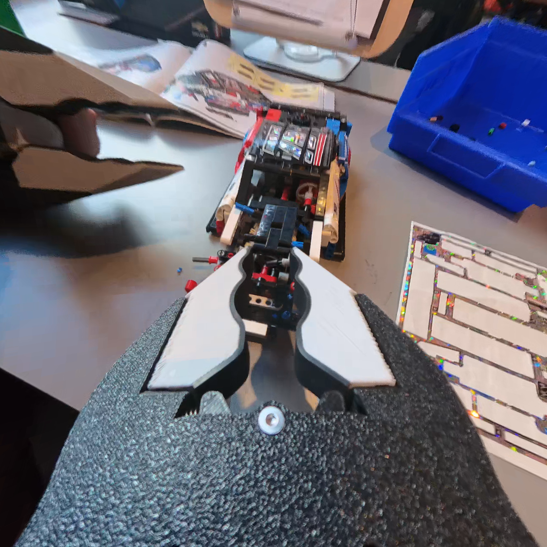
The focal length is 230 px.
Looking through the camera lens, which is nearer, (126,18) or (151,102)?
(151,102)

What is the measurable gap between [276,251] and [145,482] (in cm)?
11.9

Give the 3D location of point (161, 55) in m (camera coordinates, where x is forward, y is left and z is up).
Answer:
(0.366, 0.178, 0.347)

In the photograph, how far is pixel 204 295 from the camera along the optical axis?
0.095 m

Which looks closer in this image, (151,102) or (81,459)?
(81,459)

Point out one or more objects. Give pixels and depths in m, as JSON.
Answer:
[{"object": "blue bin", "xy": [473, 124], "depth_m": 0.396}, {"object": "grey bench", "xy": [379, 189], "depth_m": 0.295}, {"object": "lego car", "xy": [293, 177], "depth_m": 0.200}, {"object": "open instruction booklet", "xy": [236, 91], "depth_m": 0.362}, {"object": "sticker sheet", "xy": [479, 325], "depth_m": 0.206}]

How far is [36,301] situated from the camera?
0.627 feet

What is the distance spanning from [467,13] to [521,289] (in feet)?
6.256

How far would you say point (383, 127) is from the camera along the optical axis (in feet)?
1.229

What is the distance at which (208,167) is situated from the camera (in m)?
0.294

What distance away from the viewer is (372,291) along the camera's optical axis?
8.62 inches

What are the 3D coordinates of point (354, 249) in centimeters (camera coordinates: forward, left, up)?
(24.3, -8.5, 2.5)

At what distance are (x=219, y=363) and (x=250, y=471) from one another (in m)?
0.029

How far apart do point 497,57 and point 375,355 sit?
23.97 inches

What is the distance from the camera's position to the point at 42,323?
18.3 centimetres

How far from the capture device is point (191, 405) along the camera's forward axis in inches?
2.43

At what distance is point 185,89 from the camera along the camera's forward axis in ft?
1.050

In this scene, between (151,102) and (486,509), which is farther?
(151,102)
